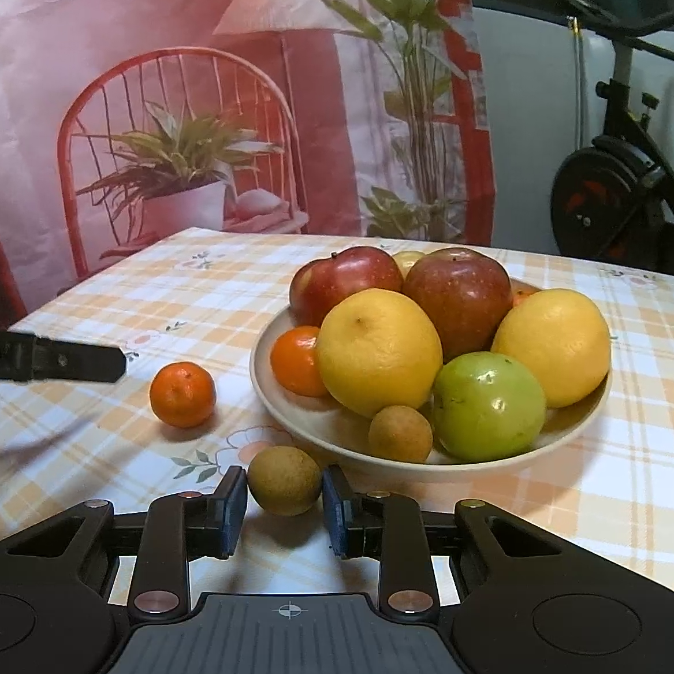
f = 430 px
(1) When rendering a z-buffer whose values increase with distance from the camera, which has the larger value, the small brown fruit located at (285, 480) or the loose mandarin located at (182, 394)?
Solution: the loose mandarin
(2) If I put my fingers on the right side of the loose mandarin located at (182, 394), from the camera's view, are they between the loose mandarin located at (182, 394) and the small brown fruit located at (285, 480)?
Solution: yes
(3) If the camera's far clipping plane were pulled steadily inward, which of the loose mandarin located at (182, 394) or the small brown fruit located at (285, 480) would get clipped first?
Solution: the loose mandarin
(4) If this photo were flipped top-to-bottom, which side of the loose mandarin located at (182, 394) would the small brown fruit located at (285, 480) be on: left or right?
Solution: right
